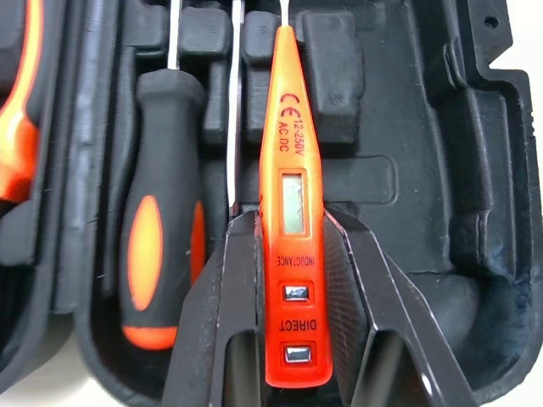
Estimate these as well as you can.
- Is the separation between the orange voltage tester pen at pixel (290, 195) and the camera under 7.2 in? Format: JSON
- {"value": true}
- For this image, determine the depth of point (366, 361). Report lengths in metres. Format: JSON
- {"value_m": 0.061}
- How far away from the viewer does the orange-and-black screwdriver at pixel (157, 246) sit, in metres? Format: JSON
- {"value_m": 0.095}
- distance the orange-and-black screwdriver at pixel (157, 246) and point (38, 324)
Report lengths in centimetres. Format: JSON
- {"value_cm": 4.0}
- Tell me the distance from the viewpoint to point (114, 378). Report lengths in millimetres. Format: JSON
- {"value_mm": 85}
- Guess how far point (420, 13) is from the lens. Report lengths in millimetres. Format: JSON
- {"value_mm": 133}
